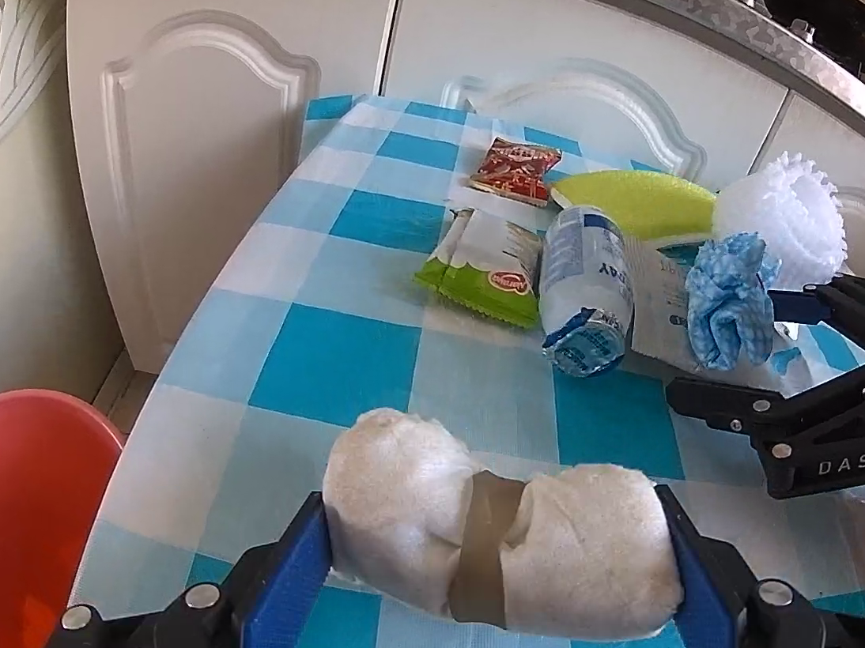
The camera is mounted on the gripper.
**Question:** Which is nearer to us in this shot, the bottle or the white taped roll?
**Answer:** The white taped roll

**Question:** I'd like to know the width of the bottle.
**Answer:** 39 mm

